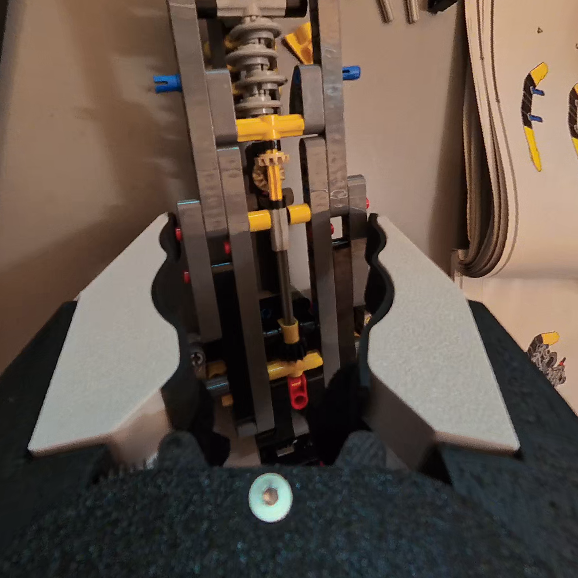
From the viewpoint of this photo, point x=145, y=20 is 134 mm away.
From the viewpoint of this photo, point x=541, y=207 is 198 mm away.
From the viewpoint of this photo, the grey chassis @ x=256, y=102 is 108 mm away.
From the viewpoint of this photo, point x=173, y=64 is 142 mm away.
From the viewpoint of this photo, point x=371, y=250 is 126 mm away.
